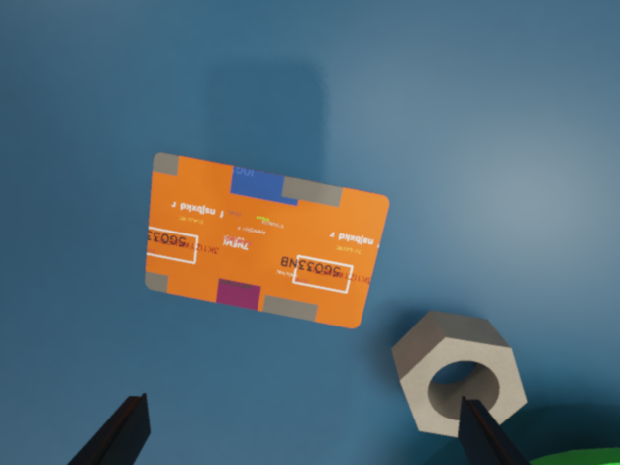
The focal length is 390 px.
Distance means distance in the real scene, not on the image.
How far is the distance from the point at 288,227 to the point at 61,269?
9.3 centimetres

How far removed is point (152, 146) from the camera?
13.8 cm

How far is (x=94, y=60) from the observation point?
0.430 ft

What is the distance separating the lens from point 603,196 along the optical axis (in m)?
0.134

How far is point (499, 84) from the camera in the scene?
0.415ft

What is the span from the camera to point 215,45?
128 mm

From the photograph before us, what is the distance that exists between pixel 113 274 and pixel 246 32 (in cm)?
10.3

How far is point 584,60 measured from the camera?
12.3 centimetres

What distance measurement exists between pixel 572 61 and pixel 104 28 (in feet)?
0.502

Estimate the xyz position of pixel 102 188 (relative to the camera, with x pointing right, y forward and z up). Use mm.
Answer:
(-77, 143, 16)

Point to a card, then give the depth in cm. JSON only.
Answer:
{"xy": [261, 239], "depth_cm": 14.4}

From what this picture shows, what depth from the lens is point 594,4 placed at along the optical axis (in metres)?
0.119

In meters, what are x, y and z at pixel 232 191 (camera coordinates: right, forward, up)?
(-0.028, 0.140, 0.015)

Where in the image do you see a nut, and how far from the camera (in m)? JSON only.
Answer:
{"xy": [447, 346], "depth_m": 0.130}

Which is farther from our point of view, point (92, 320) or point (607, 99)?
point (92, 320)

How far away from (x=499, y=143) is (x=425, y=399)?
0.092m

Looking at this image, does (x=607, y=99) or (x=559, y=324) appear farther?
(x=559, y=324)

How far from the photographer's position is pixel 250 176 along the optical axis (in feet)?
0.453
